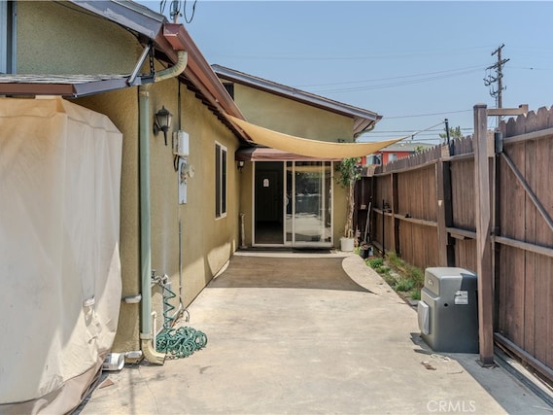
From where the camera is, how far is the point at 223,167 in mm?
10499

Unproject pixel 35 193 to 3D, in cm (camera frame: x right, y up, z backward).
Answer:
(-190, 11, -329)

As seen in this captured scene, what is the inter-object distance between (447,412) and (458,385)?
0.58m

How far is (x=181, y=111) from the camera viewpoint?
20.6 ft

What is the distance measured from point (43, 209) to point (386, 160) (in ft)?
160

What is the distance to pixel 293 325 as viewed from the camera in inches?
234

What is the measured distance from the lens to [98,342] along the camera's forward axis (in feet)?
12.8

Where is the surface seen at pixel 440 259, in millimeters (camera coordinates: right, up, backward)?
(2644, -829, -6498)

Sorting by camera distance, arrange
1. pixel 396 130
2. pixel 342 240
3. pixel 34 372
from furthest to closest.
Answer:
pixel 396 130, pixel 342 240, pixel 34 372

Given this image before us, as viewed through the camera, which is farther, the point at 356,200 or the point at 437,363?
the point at 356,200

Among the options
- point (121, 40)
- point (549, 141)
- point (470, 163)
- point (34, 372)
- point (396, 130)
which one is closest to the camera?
point (34, 372)

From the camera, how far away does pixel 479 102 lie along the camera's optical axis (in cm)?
453

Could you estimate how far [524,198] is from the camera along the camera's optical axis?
4.22m

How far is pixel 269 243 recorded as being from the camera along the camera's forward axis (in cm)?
1416

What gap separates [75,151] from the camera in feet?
11.6

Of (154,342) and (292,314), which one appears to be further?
(292,314)

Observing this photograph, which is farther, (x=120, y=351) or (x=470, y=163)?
(x=470, y=163)

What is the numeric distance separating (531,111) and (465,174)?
1807mm

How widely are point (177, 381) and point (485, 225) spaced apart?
3705 millimetres

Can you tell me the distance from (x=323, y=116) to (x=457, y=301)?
9.63m

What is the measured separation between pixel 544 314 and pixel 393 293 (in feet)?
13.1

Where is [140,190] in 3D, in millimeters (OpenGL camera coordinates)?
(-1522, 196, -4622)

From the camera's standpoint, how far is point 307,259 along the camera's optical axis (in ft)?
37.7
